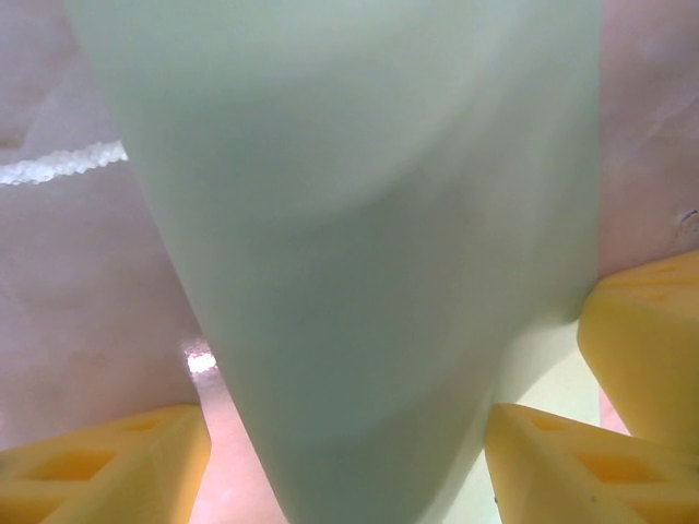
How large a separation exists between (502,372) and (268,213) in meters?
0.066

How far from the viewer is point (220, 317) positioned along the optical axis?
8.2cm

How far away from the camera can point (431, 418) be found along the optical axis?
9.9 centimetres

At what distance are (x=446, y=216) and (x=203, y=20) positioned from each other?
0.052 meters

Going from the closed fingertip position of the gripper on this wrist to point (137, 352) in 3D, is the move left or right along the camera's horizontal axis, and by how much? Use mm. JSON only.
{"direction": "left", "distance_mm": 41}

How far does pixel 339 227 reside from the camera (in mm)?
78

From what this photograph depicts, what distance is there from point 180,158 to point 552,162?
0.069m

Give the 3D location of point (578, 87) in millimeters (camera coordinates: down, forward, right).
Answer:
(-34, 81, 45)

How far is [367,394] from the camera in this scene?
0.302ft

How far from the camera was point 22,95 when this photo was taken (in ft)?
0.210

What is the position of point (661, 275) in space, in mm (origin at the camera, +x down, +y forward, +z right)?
(2, 92, 69)

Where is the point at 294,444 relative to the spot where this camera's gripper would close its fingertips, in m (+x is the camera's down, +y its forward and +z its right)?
(0.006, 0.002, -0.012)

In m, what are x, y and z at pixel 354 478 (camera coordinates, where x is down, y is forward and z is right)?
(0.050, 0.101, 0.003)

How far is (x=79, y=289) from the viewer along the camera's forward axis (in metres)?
0.076

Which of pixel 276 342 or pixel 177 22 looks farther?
pixel 276 342

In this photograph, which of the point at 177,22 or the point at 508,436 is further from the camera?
the point at 508,436

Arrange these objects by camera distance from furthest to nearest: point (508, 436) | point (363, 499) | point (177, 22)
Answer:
point (363, 499) > point (508, 436) > point (177, 22)

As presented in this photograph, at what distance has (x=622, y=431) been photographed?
12.5 centimetres

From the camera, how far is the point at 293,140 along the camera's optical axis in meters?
0.071

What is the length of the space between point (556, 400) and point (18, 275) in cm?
12.2

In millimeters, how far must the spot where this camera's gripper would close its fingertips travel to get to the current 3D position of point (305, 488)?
23

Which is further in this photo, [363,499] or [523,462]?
[363,499]

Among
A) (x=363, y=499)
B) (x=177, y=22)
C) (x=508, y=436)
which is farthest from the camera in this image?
(x=363, y=499)

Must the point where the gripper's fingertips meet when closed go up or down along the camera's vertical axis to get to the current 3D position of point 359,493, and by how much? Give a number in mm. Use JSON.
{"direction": "down", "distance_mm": 21}

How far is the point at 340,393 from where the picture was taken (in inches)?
3.58
